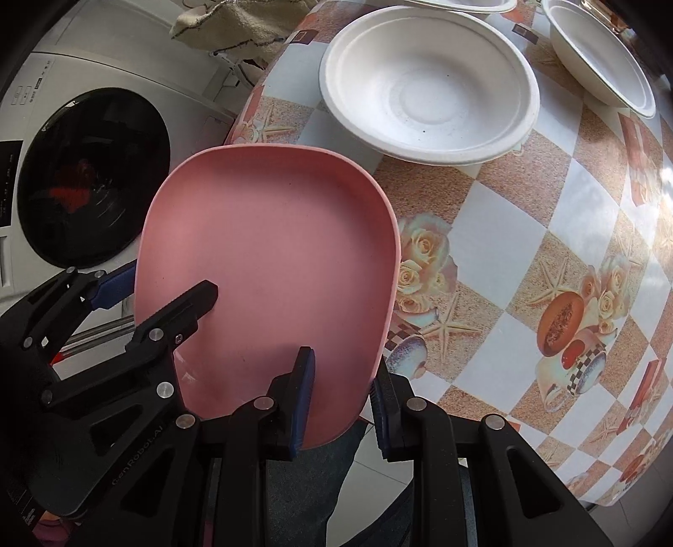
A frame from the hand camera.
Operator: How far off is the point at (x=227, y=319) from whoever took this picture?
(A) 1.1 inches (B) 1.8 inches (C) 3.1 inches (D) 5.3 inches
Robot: (D) 5.3 inches
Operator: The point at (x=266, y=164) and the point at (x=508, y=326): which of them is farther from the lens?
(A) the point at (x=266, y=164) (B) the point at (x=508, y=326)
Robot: (B) the point at (x=508, y=326)
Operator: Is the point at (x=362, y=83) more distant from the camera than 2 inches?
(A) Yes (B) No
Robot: (A) Yes
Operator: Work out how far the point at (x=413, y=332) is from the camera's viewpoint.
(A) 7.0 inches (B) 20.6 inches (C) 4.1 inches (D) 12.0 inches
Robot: (A) 7.0 inches
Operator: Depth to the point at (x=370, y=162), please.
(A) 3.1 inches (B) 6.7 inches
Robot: (B) 6.7 inches
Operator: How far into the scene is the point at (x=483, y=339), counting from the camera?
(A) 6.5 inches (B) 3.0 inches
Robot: (A) 6.5 inches
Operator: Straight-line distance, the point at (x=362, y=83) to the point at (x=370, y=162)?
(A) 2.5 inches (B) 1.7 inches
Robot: (A) 2.5 inches
